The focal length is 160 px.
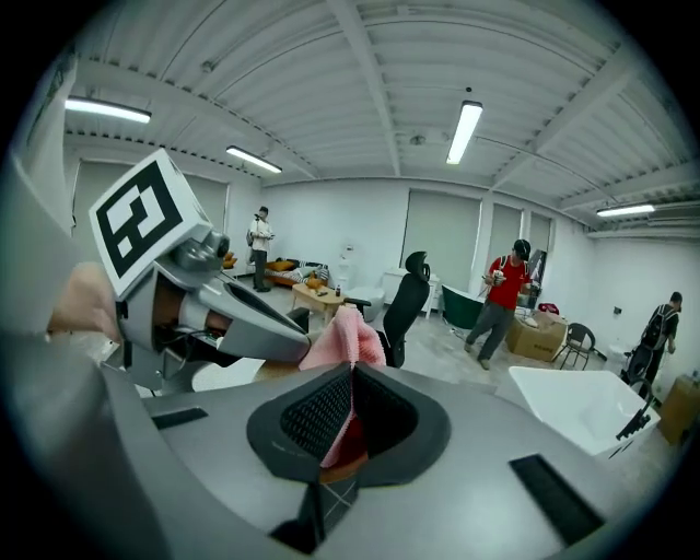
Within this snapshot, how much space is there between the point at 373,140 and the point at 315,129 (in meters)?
0.91

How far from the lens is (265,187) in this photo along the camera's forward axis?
13.337ft

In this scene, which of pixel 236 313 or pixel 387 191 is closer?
pixel 236 313

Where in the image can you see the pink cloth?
(343, 335)

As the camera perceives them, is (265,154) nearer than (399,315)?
No

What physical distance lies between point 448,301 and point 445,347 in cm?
102.8

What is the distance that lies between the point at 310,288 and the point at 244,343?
2.53m

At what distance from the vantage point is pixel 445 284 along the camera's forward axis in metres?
3.29

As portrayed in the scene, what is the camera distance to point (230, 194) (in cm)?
333.0

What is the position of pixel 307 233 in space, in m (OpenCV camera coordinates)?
(-1.141, -1.166, 3.896)

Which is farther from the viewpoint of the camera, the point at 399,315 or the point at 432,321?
the point at 432,321

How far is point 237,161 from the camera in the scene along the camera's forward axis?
2.81 meters

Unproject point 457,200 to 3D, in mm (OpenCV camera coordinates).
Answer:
(2171, -1683, 2933)

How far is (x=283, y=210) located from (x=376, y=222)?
250.5 cm

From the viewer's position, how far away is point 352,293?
285.7 cm

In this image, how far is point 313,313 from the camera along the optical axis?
9.136 ft

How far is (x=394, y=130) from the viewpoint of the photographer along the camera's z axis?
1655 mm

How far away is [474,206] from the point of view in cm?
284.8
